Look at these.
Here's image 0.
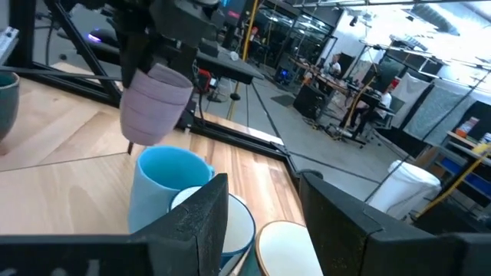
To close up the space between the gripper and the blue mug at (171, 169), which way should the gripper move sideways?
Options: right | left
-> left
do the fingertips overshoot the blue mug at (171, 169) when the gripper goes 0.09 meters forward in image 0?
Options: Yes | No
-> No
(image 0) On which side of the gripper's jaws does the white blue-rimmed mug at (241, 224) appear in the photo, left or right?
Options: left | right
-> left
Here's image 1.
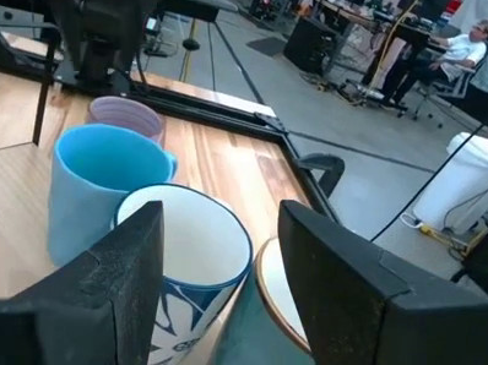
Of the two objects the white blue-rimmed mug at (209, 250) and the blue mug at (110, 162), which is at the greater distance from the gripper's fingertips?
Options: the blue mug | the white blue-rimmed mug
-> the blue mug
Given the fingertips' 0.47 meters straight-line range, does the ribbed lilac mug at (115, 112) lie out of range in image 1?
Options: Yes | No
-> No
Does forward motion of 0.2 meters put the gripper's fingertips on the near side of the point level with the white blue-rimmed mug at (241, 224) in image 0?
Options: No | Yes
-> No
